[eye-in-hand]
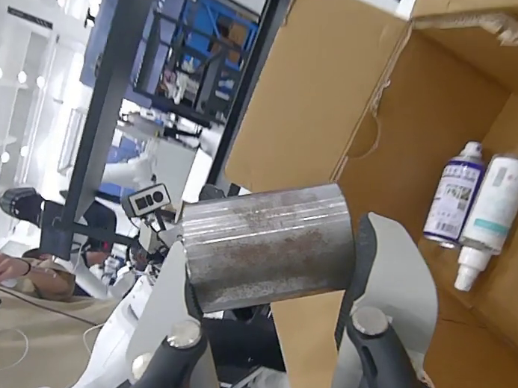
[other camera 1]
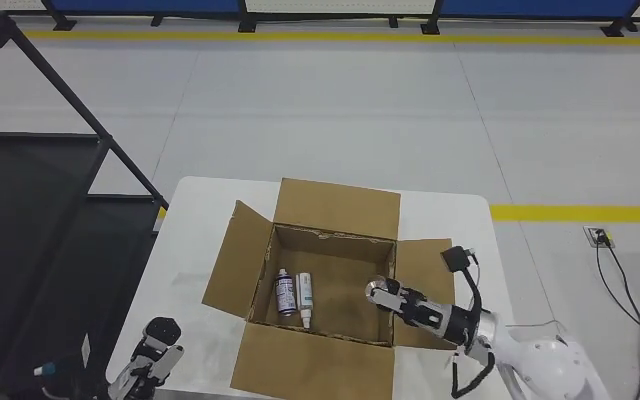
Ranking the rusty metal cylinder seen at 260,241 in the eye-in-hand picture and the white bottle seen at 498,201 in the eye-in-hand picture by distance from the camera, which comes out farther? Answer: The white bottle
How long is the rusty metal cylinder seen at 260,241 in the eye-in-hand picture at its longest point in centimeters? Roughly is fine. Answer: 5 cm
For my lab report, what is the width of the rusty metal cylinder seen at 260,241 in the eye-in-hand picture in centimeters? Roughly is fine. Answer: 3 cm
